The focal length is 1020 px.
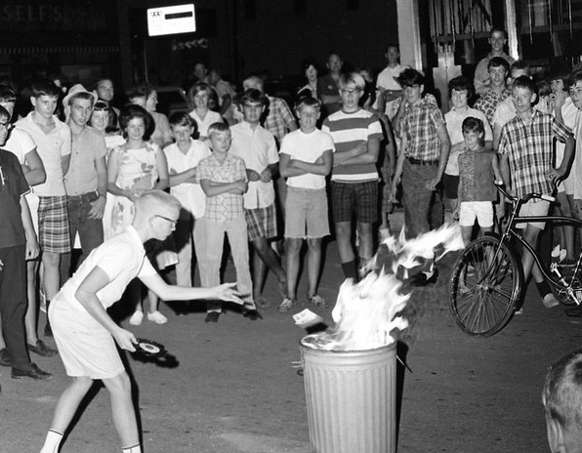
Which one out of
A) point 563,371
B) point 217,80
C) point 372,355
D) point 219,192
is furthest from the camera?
point 217,80

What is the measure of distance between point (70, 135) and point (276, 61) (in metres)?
48.5

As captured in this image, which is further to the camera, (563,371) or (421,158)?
(421,158)

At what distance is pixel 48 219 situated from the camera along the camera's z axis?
8.68 m

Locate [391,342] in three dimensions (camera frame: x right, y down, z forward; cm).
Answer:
(57, 66, 581)

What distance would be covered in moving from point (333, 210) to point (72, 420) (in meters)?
4.40

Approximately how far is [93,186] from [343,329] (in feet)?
13.6

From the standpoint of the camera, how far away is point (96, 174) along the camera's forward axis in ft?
30.7

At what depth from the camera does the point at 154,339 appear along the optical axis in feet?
29.9

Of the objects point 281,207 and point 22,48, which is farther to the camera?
point 22,48

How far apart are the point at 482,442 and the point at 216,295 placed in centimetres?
193

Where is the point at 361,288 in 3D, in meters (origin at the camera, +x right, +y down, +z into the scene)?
(0.41, 0.36, 5.99)

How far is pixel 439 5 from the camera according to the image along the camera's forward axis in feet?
54.0

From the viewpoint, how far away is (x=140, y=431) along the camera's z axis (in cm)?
664

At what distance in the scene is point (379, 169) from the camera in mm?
12904

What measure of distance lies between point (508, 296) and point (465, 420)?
8.48 feet

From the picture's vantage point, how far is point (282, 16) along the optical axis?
56.3 meters

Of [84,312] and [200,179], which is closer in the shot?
[84,312]

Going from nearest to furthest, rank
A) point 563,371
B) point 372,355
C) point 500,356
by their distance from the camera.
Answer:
point 563,371, point 372,355, point 500,356

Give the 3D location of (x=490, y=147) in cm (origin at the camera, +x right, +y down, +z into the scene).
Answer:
(207, -82, 1063)

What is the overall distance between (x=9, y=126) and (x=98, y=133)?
1695mm

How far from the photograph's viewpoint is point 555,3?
16.0 meters

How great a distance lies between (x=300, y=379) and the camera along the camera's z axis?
774 cm
